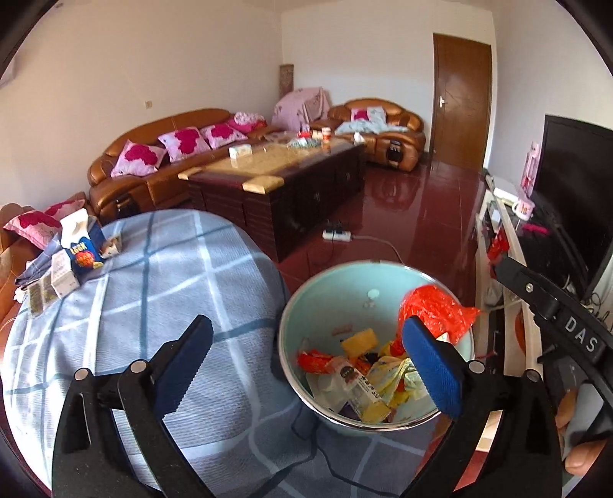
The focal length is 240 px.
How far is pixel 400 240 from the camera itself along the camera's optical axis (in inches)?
55.23

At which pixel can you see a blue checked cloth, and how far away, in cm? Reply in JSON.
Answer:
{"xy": [161, 290], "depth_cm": 27.3}

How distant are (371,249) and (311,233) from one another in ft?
1.265

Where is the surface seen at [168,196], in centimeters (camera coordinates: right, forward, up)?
(-118.5, 174.6, 47.6)

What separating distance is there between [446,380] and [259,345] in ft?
0.577

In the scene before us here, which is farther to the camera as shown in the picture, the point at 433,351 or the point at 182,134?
the point at 182,134

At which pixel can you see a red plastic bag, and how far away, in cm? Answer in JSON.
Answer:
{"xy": [433, 312], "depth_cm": 23.2}

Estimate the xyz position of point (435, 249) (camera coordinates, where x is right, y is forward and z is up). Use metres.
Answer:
(0.798, 1.323, 0.012)

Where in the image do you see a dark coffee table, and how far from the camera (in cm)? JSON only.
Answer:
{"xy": [283, 176], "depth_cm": 110.0}

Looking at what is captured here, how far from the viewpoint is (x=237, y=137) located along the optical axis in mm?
2367

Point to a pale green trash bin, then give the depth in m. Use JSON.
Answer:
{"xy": [345, 290], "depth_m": 0.329}

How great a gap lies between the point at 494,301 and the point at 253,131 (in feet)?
9.258

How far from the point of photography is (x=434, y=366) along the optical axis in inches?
2.86

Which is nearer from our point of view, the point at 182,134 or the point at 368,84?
the point at 182,134

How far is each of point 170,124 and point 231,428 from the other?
287.7 centimetres

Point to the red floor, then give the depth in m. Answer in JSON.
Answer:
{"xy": [358, 253], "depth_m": 1.309}

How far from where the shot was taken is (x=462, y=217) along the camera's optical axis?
1672 mm

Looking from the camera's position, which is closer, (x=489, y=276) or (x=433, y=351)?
(x=433, y=351)

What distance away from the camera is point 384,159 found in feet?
8.034

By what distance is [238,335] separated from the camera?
213 mm

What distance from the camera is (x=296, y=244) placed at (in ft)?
4.506

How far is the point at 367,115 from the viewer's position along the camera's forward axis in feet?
8.411
